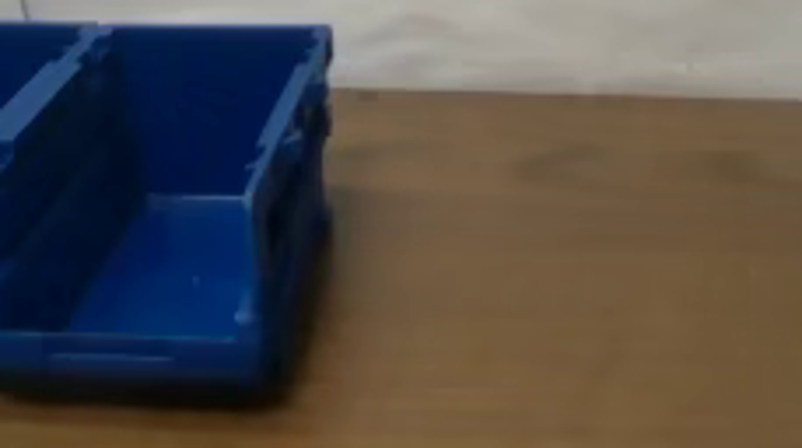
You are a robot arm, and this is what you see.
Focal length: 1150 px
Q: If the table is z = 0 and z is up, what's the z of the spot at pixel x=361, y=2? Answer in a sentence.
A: The spot at pixel x=361, y=2 is 57 mm above the table.
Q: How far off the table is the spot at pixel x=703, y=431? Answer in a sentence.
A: Measured up from the table, the spot at pixel x=703, y=431 is at 0 mm.
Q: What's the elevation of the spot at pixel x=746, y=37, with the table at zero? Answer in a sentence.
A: Relative to the table, the height of the spot at pixel x=746, y=37 is 43 mm.
